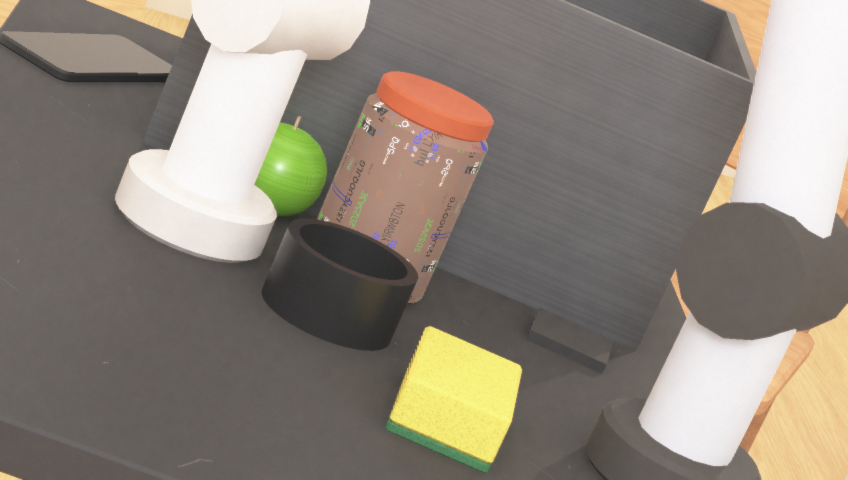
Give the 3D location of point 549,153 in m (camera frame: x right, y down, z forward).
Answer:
(0.092, -0.063, 1.582)

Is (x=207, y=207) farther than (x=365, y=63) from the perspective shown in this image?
No

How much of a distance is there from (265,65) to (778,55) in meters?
0.333

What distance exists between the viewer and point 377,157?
1.451 metres

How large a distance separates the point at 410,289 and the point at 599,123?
25.3 centimetres

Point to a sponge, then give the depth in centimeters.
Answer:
[456,399], 127.0 centimeters

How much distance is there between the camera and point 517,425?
54.15 inches

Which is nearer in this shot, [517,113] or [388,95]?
[388,95]

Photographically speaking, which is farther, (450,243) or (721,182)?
(721,182)

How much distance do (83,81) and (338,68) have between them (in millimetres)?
228

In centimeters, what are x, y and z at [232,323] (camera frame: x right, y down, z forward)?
(-11.9, 5.2, 133.9)

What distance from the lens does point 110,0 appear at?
316.1cm

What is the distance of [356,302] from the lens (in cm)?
137.0

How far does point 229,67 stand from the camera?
4.609ft

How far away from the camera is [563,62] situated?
1562 mm

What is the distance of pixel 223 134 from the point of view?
141.5 centimetres

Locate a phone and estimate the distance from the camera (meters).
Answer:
(87, 56), 1.722 meters

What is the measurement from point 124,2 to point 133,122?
156.9 cm

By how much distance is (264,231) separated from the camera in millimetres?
1445
